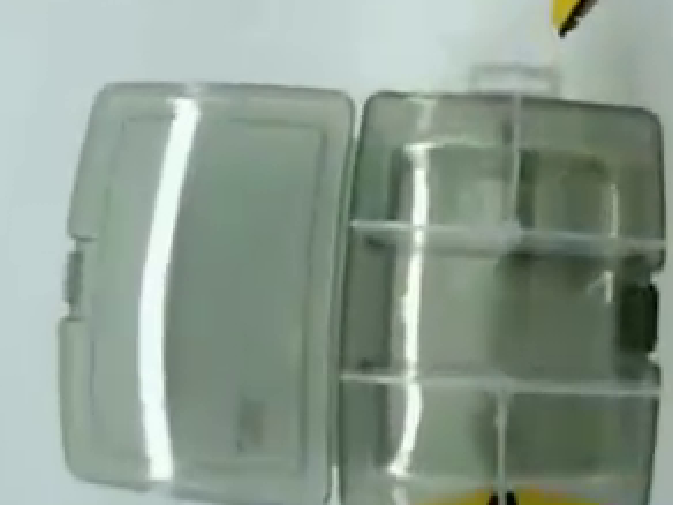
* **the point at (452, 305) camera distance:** 20.9 cm
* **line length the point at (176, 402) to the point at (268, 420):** 4.0 cm
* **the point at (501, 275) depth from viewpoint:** 20.5 cm
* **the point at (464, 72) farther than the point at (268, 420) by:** 3.9 cm
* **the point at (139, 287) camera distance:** 19.3 cm
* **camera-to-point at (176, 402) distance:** 18.8 cm
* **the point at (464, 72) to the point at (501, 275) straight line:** 10.2 cm
